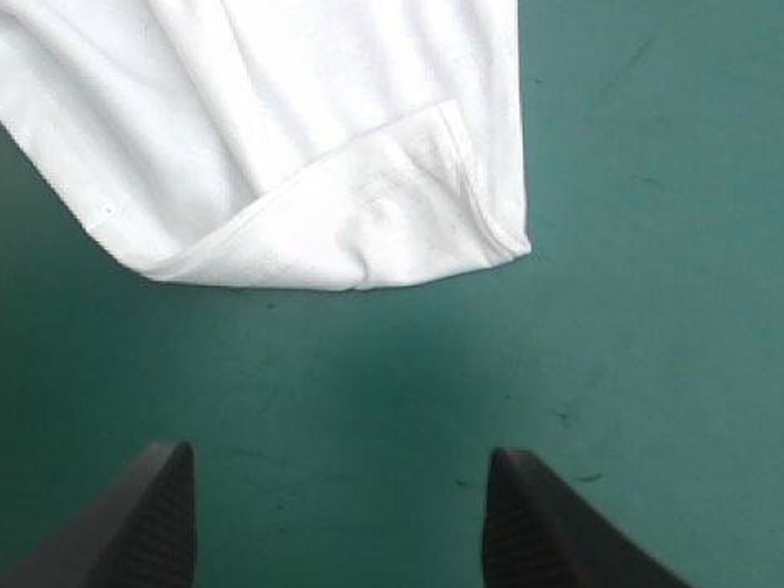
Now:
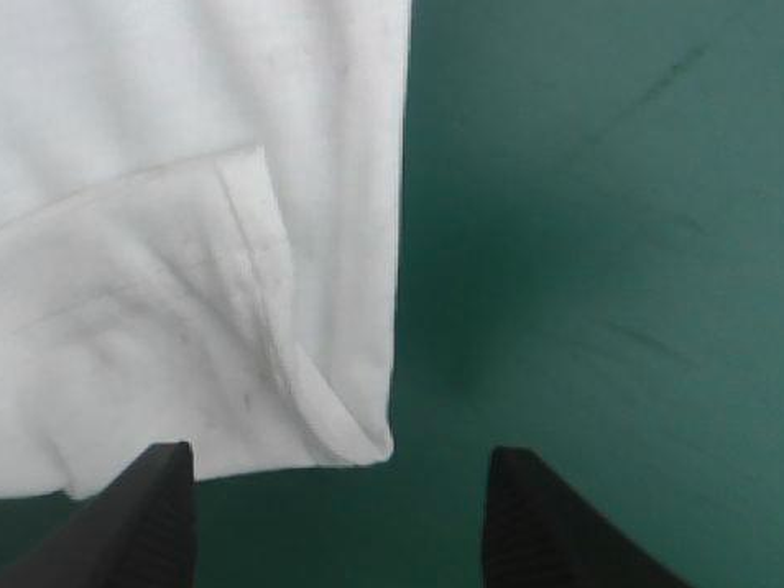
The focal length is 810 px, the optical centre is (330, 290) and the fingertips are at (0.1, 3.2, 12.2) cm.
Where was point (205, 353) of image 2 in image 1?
[430, 207]
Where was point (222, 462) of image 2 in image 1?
[440, 265]
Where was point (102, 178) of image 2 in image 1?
[379, 124]
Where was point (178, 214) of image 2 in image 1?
[418, 129]
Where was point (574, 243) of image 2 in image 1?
[605, 135]
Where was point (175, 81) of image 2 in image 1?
[412, 76]
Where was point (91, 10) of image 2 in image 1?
[374, 51]
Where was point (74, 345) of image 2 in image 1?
[364, 207]
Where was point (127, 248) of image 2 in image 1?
[392, 151]
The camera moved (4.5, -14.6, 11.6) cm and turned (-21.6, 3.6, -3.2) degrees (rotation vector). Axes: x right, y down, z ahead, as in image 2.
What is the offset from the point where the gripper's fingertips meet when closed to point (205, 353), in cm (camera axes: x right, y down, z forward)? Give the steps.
Same point in image 1: (430, 207)
Lens distortion: small
Without the rotation = (430, 207) rotated by (21.6, -3.6, 3.2) degrees = (401, -124)
Disparity in y = -124 − 353 = -477 px
Pixels from centre = -124 − 290 = -414 px
Depth = (focal length × move down − pixels from centre × move ahead) / disparity = (810 × (-14.6) − (-414) × 11.6) / (-477) = (-11826 − (-4802.4)) / (-477) = -7023.6 / (-477) = 14.7 cm
Right of the camera = (x − centre x) × depth / focal length = (205 − 330) × 14.7 / 810 = -2.3 cm
Down from the camera = (y − centre y) × depth / focal length = (353 − 290) × 14.7 / 810 = 1.1 cm
From the fingertips = (right, down, depth) − fingertips = (-2.3, 1.1, 14.7) − (0.1, 3.2, 12.2) = (-2.4, -2.1, 2.5) cm
Between the fingers? no
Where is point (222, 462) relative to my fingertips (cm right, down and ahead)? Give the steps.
Same point in image 1: (440, 265)
Lens distortion: small
Without the rotation = (440, 265) rotated by (21.6, -3.6, 3.2) degrees = (406, -53)
Disparity in y = -53 − 462 = -515 px
Pixels from centre = -53 − 290 = -343 px
Depth = (focal length × move down − pixels from centre × move ahead) / disparity = (810 × (-14.6) − (-343) × 11.6) / (-515) = (-11826 − (-3978.8)) / (-515) = -7847.2 / (-515) = 15.2 cm
Right of the camera = (x − centre x) × depth / focal length = (222 − 330) × 15.2 / 810 = -2.0 cm
Down from the camera = (y − centre y) × depth / focal length = (462 − 290) × 15.2 / 810 = 3.2 cm
From the fingertips = (right, down, depth) − fingertips = (-2.0, 3.2, 15.2) − (0.1, 3.2, 12.2) = (-2.1, 0.0, 3.0) cm
Between the fingers? no
